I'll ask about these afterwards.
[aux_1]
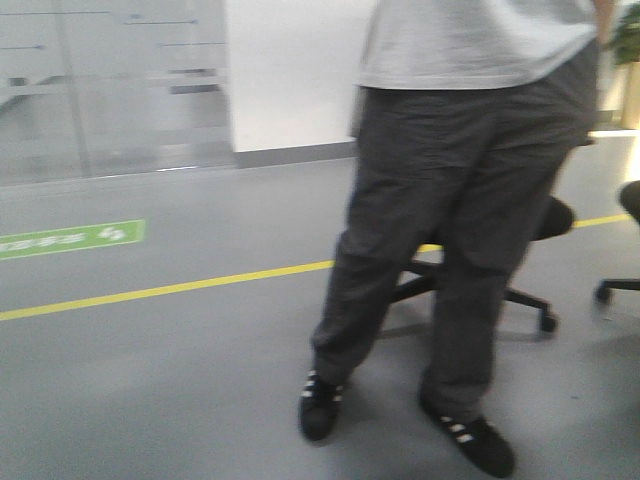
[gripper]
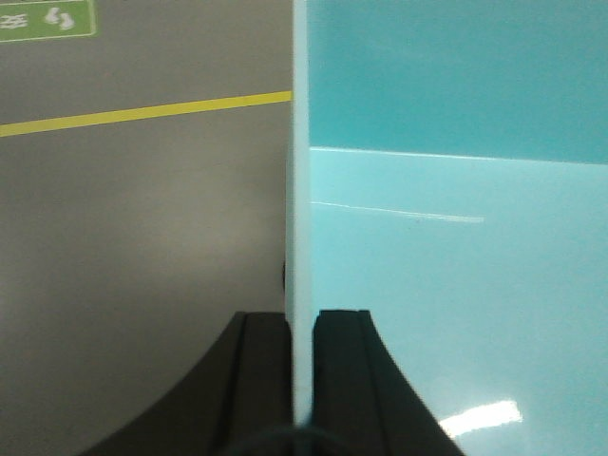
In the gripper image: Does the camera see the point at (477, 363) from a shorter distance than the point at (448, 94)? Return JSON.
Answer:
{"estimate": true}
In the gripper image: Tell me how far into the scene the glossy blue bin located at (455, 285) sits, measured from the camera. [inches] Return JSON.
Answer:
{"estimate_in": 9.0}
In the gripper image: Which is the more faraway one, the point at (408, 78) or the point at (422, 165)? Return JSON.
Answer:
{"estimate": "point at (422, 165)"}
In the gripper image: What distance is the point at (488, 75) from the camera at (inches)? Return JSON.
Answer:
{"estimate_in": 9.5}
